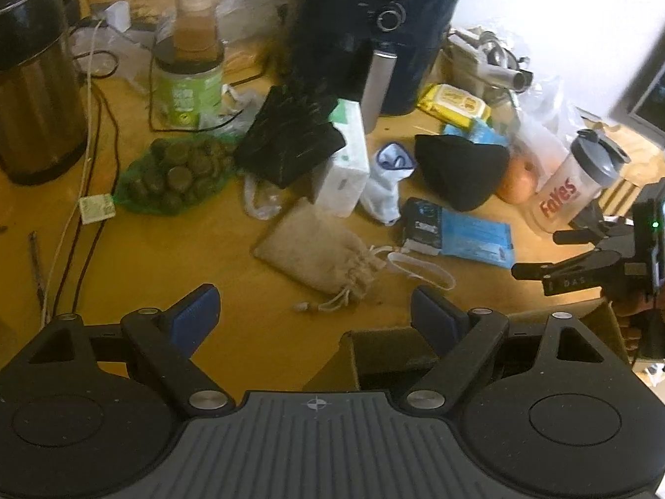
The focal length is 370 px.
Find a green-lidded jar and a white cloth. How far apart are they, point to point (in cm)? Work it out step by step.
Green-lidded jar: pixel (188, 87), depth ≈ 44.5 cm
White cloth: pixel (391, 163), depth ≈ 43.0 cm
Difference across the image ≈ 27.8 cm
Depth difference = 44.5 - 43.0 = 1.5 cm
Distance = sqrt(difference across the image^2 + depth difference^2) = sqrt(27.8^2 + 1.5^2) = 27.8 cm
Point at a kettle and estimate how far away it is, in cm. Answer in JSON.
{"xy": [42, 134], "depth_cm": 36.4}
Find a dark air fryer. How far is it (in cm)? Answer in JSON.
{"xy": [375, 5], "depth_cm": 43.6}
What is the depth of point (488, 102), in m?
0.667
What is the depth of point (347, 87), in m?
0.535
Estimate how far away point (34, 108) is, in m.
0.334
